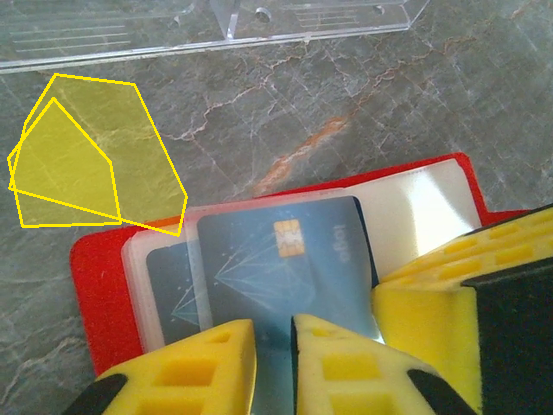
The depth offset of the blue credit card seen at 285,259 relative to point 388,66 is -51 millimetres.
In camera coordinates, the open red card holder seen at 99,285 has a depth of 89 millimetres.
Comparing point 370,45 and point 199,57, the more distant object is point 370,45.
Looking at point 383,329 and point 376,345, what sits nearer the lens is point 376,345.
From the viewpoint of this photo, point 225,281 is 97 millimetres away.
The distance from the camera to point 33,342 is 84 millimetres.
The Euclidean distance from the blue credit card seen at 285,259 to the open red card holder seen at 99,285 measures 52 millimetres.
